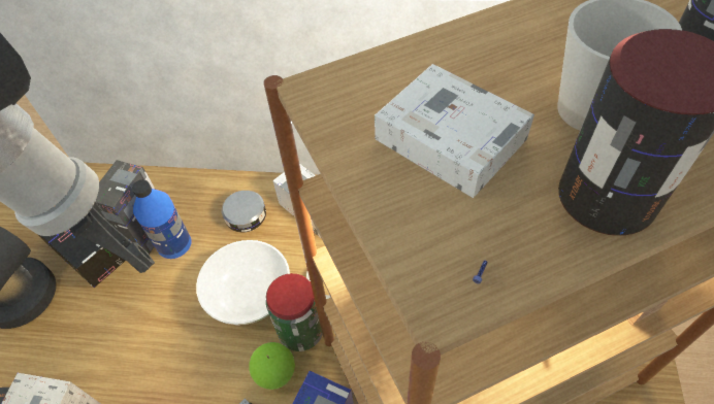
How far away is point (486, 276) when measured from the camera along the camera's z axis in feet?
1.21

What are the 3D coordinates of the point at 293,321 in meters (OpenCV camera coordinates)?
(-0.098, 0.183, 0.860)

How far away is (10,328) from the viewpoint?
3.281ft

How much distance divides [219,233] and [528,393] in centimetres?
69.4

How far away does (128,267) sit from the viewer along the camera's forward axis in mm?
1071

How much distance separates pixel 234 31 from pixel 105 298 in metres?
0.59

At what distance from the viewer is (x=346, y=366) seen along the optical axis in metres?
0.93

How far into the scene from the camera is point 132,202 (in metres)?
0.99

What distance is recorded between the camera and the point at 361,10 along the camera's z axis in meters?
1.09

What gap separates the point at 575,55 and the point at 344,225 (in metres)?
0.27

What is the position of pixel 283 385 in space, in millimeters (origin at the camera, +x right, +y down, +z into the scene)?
(-120, 298, 903)

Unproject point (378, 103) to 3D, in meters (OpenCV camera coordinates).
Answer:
(0.017, -0.082, 0.468)

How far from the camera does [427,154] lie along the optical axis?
16.09 inches

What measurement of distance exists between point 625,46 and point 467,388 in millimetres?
293

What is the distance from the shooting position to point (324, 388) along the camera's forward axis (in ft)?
2.62

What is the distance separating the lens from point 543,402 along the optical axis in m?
0.74
